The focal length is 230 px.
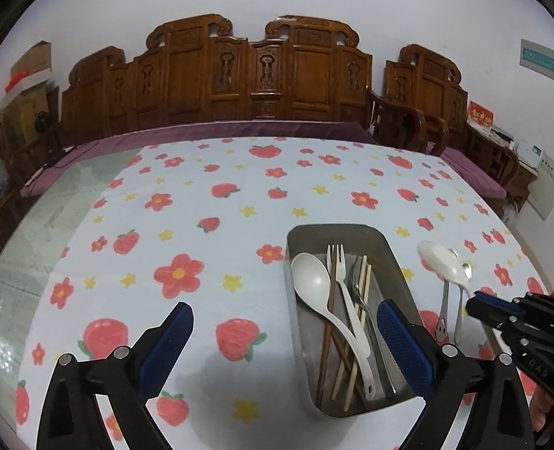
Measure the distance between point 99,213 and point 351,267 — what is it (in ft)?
1.55

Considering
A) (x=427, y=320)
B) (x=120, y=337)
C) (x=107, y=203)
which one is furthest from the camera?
(x=107, y=203)

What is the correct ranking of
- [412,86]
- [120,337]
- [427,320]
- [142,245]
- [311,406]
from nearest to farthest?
1. [311,406]
2. [120,337]
3. [427,320]
4. [142,245]
5. [412,86]

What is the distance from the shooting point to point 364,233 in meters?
0.28

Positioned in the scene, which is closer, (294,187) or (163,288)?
(163,288)

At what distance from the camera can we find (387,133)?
0.94 metres

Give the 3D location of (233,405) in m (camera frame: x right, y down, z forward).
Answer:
(-0.043, 0.165, 0.163)

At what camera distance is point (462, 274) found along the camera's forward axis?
15.6 centimetres

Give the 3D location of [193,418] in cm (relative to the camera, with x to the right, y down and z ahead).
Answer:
(-8.0, 17.7, 14.7)

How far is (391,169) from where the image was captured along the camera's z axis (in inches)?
21.03

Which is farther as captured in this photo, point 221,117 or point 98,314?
point 221,117

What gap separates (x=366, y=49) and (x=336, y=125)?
1.849 ft

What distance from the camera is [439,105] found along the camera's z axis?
3.623ft

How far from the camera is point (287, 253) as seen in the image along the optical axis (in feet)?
0.78

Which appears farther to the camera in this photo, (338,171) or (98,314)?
(338,171)

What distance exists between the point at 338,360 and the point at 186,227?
0.28 meters

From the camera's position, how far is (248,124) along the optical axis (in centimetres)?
107.9

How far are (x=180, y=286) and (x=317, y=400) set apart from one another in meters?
0.20

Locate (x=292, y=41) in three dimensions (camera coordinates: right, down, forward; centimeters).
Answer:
(7.3, -101.8, 97.4)

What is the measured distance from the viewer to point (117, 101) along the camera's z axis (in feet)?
3.42

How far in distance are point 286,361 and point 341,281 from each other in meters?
0.12

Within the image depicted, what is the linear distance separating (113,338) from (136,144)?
102.9cm

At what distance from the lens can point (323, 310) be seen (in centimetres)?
22.4
